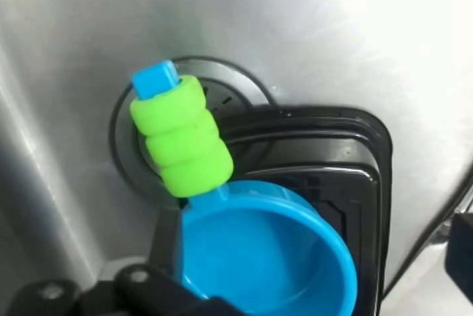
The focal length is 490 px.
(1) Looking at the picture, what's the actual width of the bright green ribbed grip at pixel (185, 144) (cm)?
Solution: Somewhere near 3.4 centimetres.
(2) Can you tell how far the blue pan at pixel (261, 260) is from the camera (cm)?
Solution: The blue pan at pixel (261, 260) sits about 29.8 centimetres away.
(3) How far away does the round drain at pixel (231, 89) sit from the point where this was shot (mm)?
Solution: I'd estimate 317 millimetres.
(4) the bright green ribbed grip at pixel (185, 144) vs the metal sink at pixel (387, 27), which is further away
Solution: The metal sink, by depth.
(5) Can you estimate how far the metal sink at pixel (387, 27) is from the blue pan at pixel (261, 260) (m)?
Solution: Straight line: 0.162 metres.
